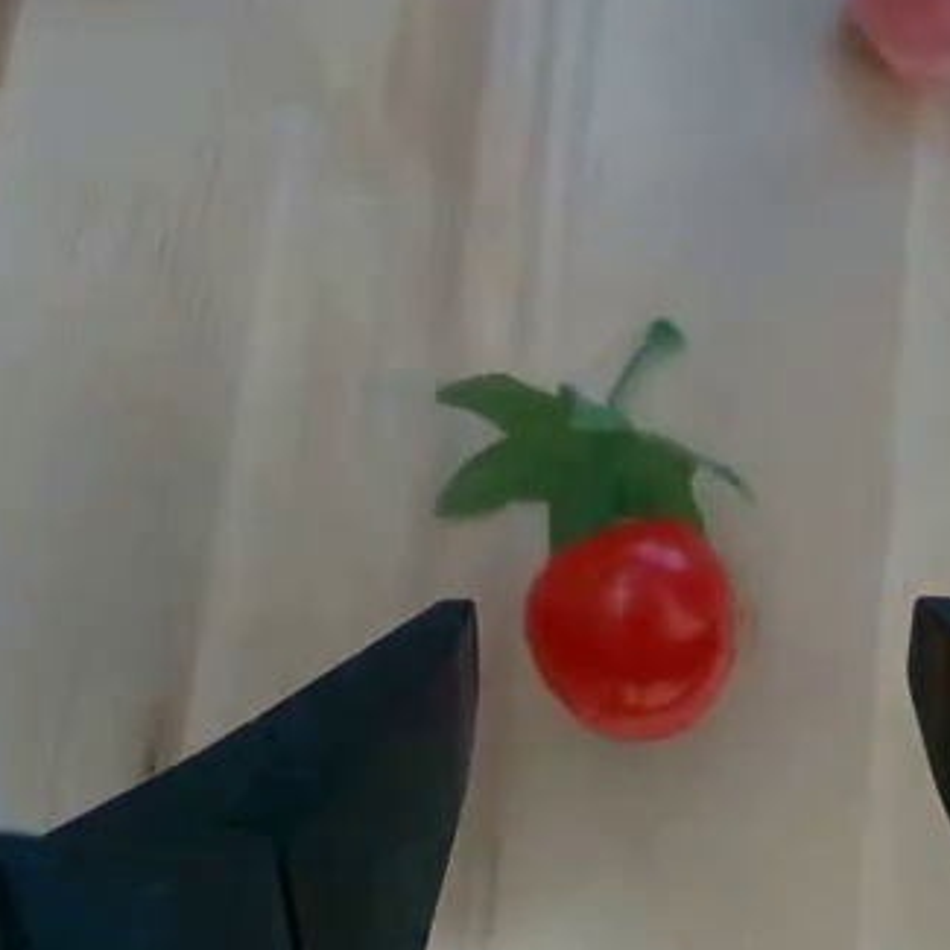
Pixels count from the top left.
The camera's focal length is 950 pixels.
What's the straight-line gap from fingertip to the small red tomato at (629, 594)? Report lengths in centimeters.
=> 1.0
